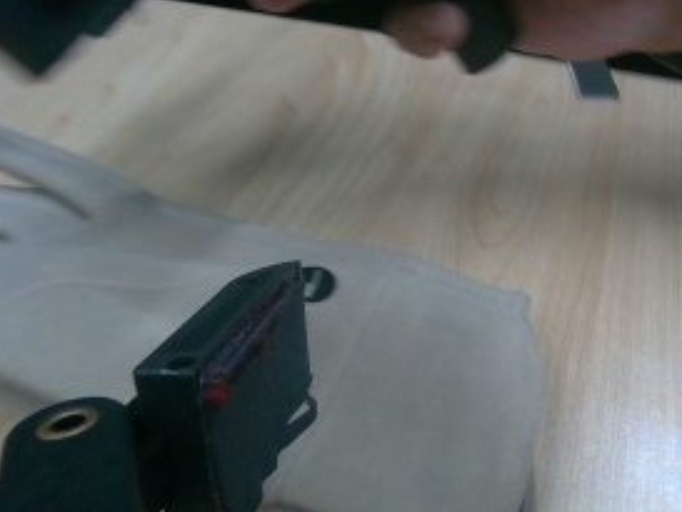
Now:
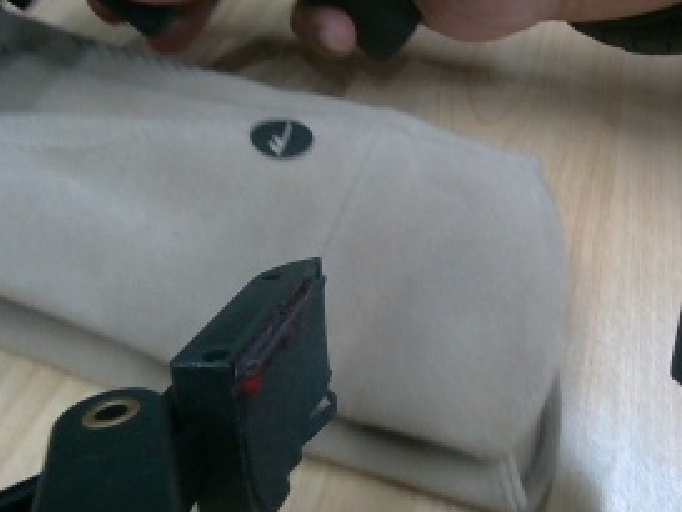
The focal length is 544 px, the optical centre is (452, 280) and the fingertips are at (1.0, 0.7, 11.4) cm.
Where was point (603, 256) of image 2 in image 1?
[586, 373]
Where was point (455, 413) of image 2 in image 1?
out of view
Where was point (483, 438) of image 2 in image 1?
out of view
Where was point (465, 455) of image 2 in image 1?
out of view
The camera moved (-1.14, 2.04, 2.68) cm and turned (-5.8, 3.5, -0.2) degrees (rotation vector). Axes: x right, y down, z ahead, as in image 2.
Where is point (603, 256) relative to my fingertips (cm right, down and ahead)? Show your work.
Same point in image 1: (586, 373)
Lens distortion: small
Without the rotation = (586, 373) rotated by (5.8, -3.5, 0.2) degrees = (550, 317)
Parallax in y = 317 - 256 = 61 px
Pixels from centre = 317 - 280 = 37 px
Depth = (focal length * move down - pixels from centre * move ahead) / parallax = (544 * 2.04 - 37 * 2.68) / 61 = (1109.76 - 99.16) / 61 = 1010.6 / 61 = 16.6 cm
Right of the camera = (x - centre x) * depth / focal length = (603 - 452) * 16.6 / 544 = 4.6 cm
Down from the camera = (y - centre y) * depth / focal length = (256 - 280) * 16.6 / 544 = -0.7 cm
Offset = (right, down, depth) - fingertips = (4.6, -0.7, 16.6) - (1.0, 0.7, 11.4) = (3.6, -1.4, 5.2) cm
Between the fingers? no
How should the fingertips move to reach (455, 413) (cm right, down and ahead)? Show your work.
Same point in image 1: out of view, so can't triangulate
Depth: about 12.3 cm
Right of the camera = (x - centre x) * depth / focal length = (455 - 452) * 12.3 / 544 = 0.1 cm
Down from the camera = (y - centre y) * depth / focal length = (413 - 280) * 12.3 / 544 = 3.0 cm
Offset = (right, down, depth) - fingertips = (0.1, 3.0, 12.3) - (1.0, 0.7, 11.4) = (-0.9, 2.3, 0.9) cm
Between the fingers? no
